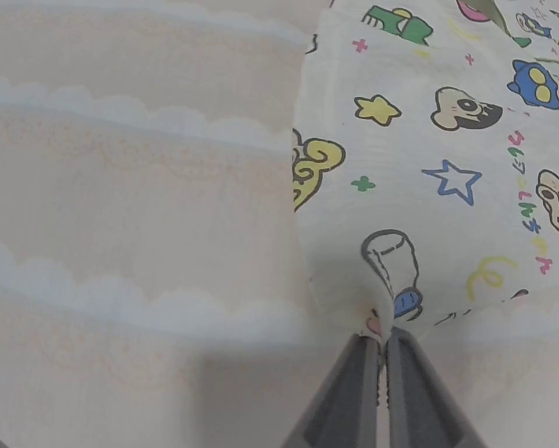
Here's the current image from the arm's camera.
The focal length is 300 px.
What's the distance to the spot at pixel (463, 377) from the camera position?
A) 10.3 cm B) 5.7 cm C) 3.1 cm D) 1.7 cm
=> A
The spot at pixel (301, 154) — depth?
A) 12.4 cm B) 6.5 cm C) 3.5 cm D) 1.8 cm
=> A
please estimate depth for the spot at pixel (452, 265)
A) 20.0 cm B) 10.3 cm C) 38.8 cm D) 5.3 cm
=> B
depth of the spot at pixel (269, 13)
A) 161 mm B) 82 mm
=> A
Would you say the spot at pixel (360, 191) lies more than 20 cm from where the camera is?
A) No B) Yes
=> A
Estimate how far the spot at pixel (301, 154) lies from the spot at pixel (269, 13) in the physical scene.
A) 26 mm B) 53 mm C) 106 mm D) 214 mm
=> C
